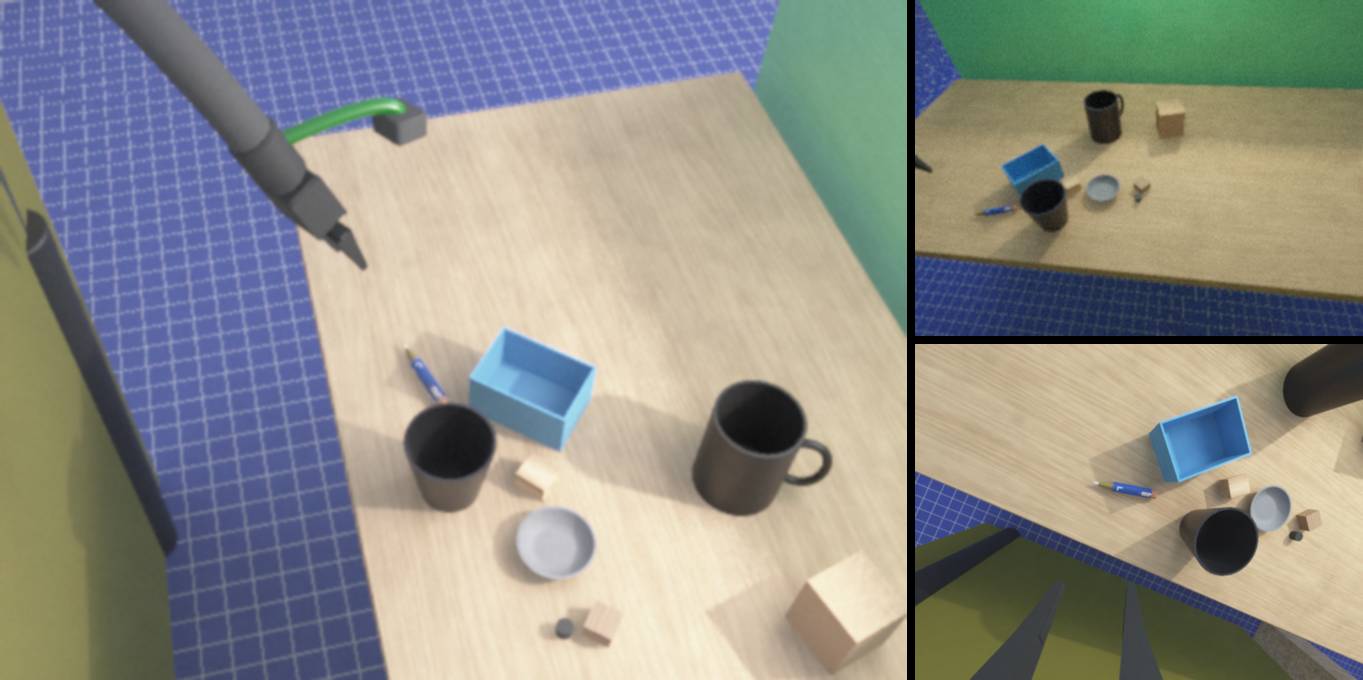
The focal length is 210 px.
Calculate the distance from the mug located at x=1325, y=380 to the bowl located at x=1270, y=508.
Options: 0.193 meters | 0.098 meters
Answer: 0.193 meters
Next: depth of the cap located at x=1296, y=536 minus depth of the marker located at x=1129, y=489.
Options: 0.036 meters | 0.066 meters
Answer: 0.066 meters
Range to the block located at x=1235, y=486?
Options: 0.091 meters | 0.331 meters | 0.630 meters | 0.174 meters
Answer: 0.331 meters
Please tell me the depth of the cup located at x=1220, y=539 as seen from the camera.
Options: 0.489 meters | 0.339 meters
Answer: 0.339 meters
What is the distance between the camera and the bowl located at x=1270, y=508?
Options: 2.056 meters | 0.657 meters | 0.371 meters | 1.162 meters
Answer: 0.371 meters
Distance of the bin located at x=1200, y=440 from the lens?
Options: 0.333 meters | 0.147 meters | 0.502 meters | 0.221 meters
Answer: 0.333 meters
